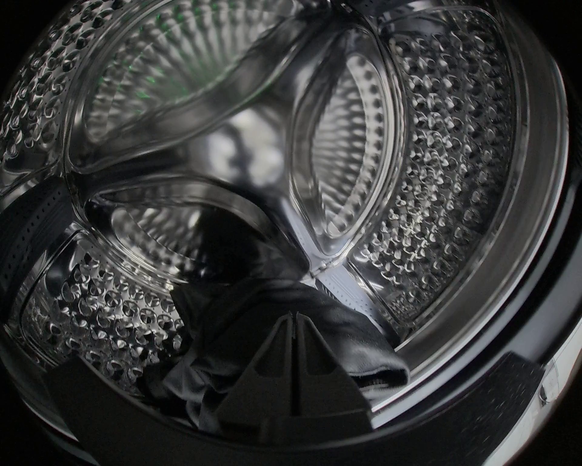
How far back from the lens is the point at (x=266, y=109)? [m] 0.125 m
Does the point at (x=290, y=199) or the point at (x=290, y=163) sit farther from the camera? the point at (x=290, y=199)
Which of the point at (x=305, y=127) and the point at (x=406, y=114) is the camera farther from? the point at (x=406, y=114)
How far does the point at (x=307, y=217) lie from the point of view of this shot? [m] 0.223 m
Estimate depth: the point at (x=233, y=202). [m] 0.175 m
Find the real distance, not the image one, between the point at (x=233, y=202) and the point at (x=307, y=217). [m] 0.103 m
